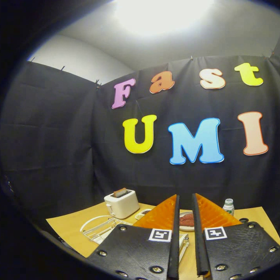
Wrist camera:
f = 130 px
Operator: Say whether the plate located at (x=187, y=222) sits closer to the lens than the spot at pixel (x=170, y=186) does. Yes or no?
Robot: Yes
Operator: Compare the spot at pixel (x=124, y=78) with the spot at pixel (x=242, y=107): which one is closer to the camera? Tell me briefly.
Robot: The spot at pixel (x=242, y=107), I think.
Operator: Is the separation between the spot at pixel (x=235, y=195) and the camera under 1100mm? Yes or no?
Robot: Yes
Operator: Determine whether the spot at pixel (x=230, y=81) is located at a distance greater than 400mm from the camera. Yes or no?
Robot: Yes
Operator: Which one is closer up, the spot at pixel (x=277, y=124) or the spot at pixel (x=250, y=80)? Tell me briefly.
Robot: Going with the spot at pixel (x=277, y=124).
